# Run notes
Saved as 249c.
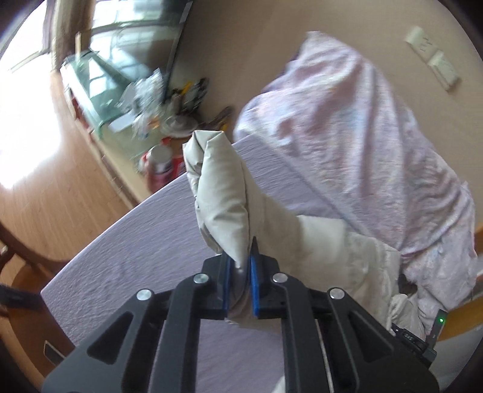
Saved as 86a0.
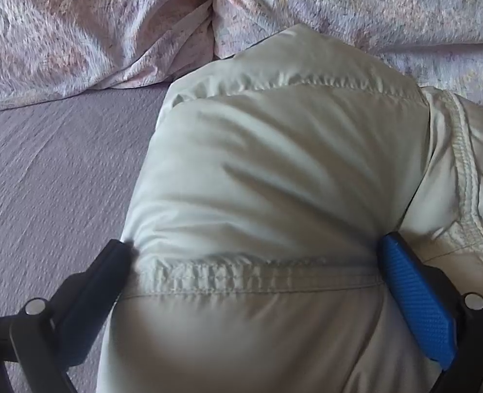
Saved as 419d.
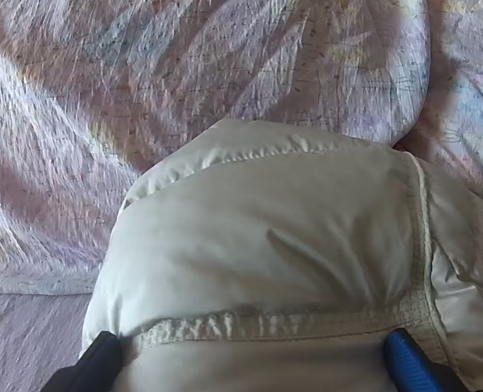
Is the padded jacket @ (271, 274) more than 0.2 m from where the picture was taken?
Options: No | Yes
No
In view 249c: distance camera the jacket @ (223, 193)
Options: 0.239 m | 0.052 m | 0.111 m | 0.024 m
0.111 m
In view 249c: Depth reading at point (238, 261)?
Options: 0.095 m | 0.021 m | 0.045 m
0.095 m
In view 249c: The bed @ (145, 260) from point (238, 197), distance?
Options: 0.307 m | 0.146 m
0.146 m
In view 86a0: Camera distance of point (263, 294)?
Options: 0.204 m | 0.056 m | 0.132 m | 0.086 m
0.086 m
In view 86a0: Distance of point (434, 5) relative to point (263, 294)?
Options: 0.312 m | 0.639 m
0.312 m
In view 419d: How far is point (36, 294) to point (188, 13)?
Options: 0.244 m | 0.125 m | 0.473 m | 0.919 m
0.244 m
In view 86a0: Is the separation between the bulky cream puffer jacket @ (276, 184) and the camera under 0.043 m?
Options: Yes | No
No
